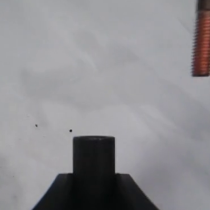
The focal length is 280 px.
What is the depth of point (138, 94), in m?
0.404
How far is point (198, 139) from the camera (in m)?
0.403
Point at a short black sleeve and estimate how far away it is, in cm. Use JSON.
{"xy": [94, 178], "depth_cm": 10.6}
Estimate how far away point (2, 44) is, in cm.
34.1
